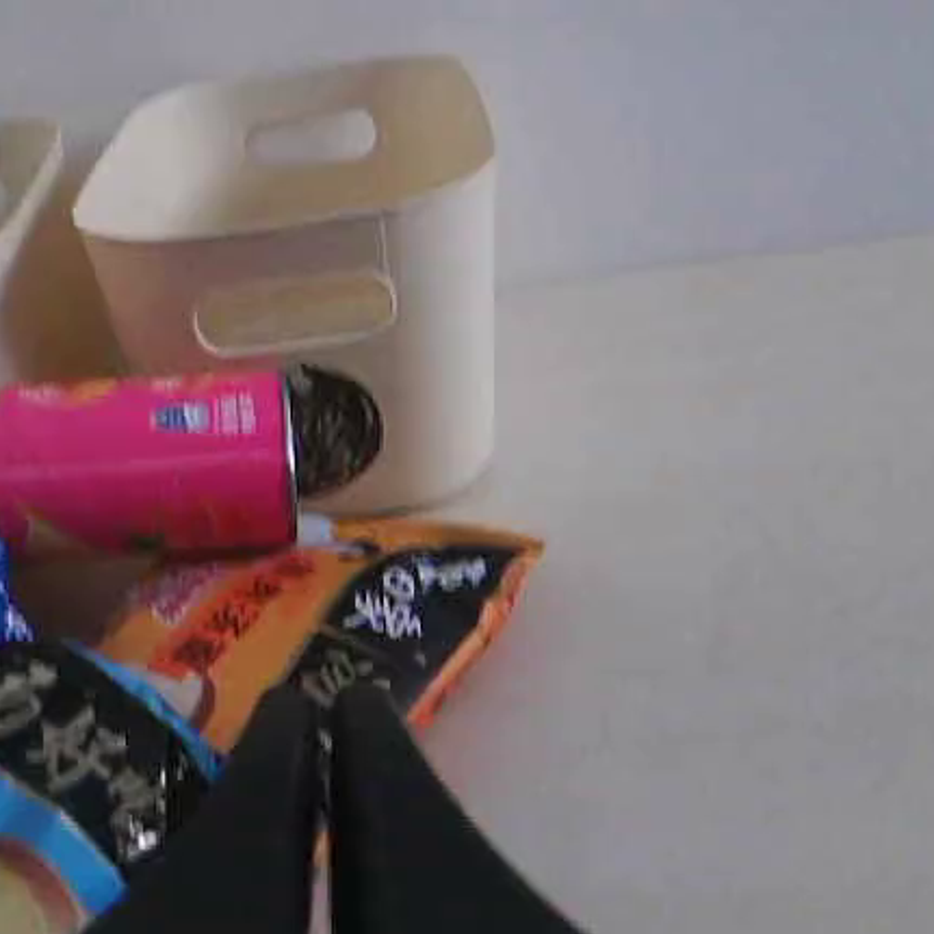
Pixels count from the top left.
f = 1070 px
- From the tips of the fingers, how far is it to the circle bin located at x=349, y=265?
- Approximately 30.4 cm.
